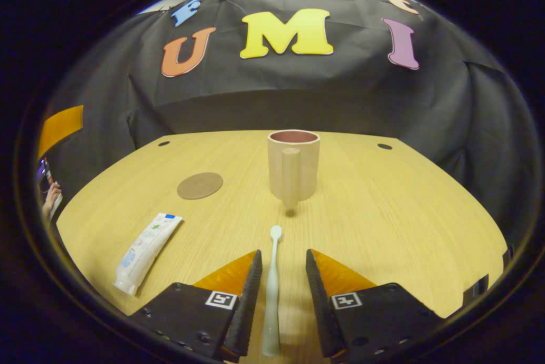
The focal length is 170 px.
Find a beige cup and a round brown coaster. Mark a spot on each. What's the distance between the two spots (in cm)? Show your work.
Beige cup: pixel (297, 176), depth ≈ 20.7 cm
Round brown coaster: pixel (203, 183), depth ≈ 30.4 cm
Difference across the image ≈ 18.0 cm
Depth difference = 30.4 - 20.7 = 9.7 cm
Total distance = √(difference across the image² + depth difference²) = √(18.0² + 9.7²) = 20.4 cm
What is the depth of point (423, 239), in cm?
17.4
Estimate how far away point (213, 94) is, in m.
0.562
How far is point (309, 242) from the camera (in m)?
0.195
